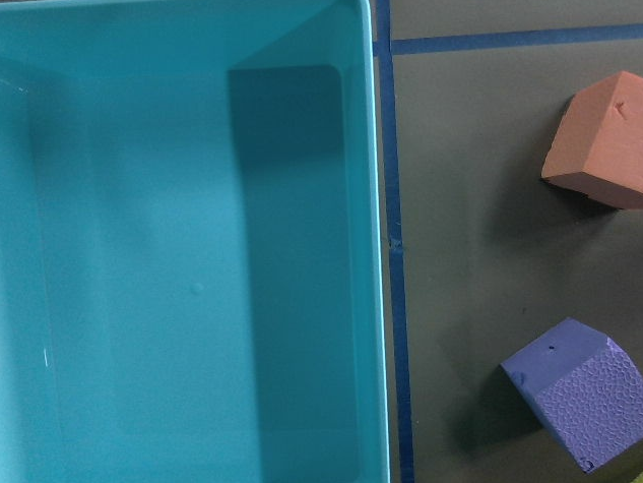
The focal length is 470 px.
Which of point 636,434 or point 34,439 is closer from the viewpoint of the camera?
point 636,434

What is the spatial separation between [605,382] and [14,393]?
372 millimetres

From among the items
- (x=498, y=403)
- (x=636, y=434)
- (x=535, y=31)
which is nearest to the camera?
(x=636, y=434)

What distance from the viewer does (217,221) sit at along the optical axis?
12.98 inches

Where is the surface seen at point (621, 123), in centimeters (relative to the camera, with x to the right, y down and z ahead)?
(17.0, -6.7, 26.8)

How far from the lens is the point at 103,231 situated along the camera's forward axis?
332 millimetres

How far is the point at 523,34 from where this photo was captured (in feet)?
1.04

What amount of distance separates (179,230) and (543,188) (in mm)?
254

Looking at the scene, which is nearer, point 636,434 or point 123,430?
point 636,434

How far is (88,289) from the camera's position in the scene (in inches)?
13.20

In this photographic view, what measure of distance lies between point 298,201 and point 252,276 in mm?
61

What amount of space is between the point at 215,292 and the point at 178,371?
6.4 cm

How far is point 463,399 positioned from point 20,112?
365 mm

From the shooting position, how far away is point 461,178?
1.067 ft

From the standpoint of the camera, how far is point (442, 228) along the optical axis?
0.33 meters

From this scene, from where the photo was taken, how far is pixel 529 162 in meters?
0.32

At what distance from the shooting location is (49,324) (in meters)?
0.34

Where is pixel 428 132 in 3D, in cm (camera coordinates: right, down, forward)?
(7.3, -7.4, 32.3)

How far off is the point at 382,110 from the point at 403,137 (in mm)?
24

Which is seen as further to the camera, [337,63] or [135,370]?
[135,370]

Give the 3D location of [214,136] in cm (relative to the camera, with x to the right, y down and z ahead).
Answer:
(-7.3, -7.2, 32.5)

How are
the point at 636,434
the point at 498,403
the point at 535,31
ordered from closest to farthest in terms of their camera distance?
the point at 636,434 < the point at 535,31 < the point at 498,403

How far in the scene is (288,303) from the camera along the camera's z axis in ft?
1.10
